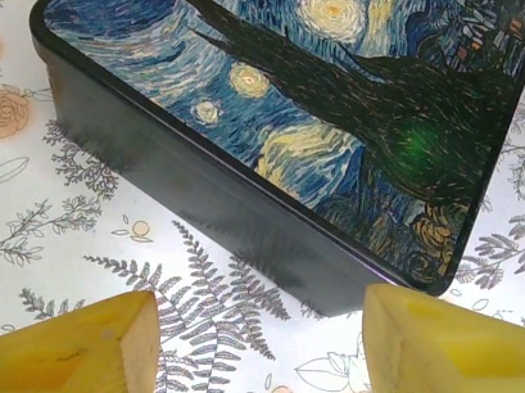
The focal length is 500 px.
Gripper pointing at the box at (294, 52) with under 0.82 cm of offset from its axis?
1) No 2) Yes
1)
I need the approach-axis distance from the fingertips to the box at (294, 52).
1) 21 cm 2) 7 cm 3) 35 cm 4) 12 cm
4)
